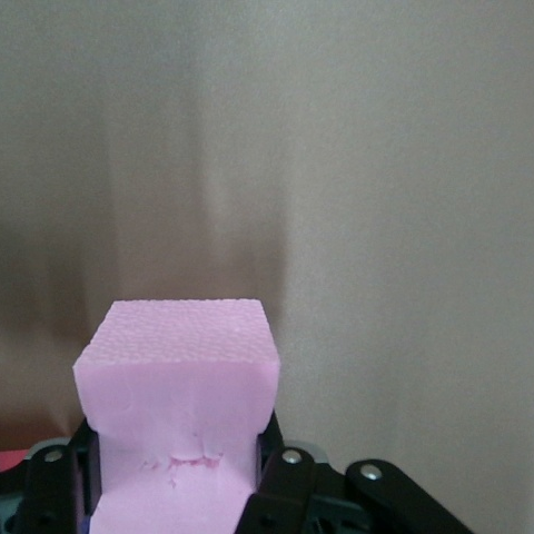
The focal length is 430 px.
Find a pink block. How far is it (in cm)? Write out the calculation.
Pixel: (178, 375)
Edge pixels: (87, 416), (269, 416)
Apparent size = 269 - 87 = 182 px
Actual size ~ 5.3 cm
Distance = focal length * actual size / apparent size = 430 * 5.3 / 182 = 12.5 cm
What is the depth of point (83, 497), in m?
0.120
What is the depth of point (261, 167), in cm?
16.6
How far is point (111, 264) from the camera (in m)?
0.172
